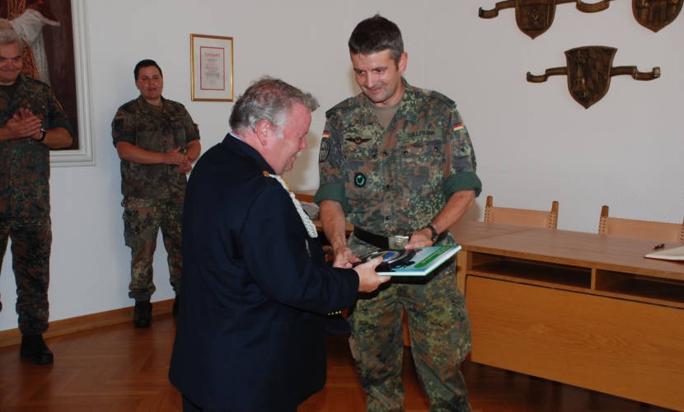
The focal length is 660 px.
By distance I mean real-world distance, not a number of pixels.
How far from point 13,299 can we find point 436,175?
3.48m

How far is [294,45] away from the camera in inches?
239

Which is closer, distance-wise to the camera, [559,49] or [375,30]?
[375,30]

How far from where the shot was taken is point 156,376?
4.00 meters

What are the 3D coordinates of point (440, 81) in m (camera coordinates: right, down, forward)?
(0.91, -1.14, 6.09)

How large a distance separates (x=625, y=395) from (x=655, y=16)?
290cm

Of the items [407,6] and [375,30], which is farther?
[407,6]

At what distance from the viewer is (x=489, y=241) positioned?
3.72 m

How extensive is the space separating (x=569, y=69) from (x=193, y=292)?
420 centimetres

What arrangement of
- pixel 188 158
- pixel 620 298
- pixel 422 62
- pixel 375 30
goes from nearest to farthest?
pixel 375 30, pixel 620 298, pixel 188 158, pixel 422 62

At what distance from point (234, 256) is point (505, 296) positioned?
2.12 metres

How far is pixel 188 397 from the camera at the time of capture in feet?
6.29

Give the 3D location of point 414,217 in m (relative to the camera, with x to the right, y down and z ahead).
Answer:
(0.29, 0.04, 2.62)

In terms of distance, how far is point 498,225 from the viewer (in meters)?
4.44

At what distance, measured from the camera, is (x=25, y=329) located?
421 cm

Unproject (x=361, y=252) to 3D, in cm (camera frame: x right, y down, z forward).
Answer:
(8, 19, 267)

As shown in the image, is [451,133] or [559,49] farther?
[559,49]

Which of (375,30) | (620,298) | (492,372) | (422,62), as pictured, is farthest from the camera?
(422,62)

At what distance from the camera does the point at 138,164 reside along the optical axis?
4.91 metres

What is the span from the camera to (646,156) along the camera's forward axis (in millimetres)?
4910

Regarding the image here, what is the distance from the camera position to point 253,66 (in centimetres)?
577

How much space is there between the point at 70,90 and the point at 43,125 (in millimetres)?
729

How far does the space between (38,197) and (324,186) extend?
2260 millimetres
